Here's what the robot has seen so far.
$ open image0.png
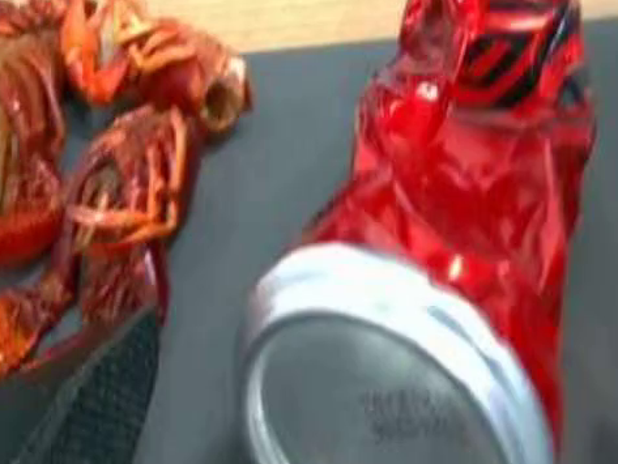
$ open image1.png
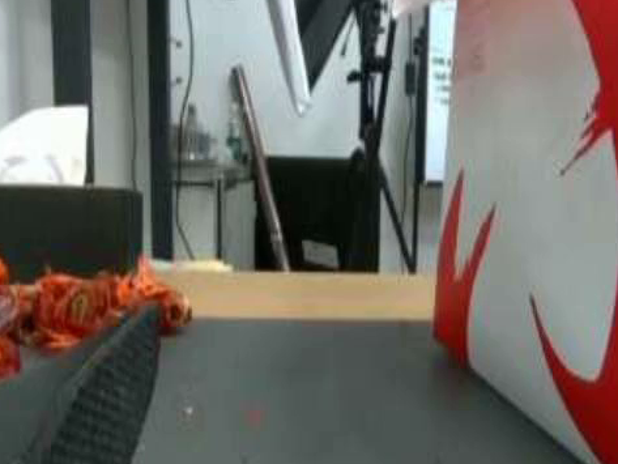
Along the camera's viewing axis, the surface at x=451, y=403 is 362 mm out.
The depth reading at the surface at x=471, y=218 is 372 mm.
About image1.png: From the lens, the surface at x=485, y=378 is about 372 mm away.
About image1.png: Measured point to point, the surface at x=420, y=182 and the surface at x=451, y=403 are 2225 mm apart.
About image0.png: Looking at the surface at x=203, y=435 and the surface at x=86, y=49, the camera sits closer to the surface at x=203, y=435.
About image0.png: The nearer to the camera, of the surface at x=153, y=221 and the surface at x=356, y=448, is the surface at x=356, y=448.
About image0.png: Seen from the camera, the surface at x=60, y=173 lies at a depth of 201 mm.
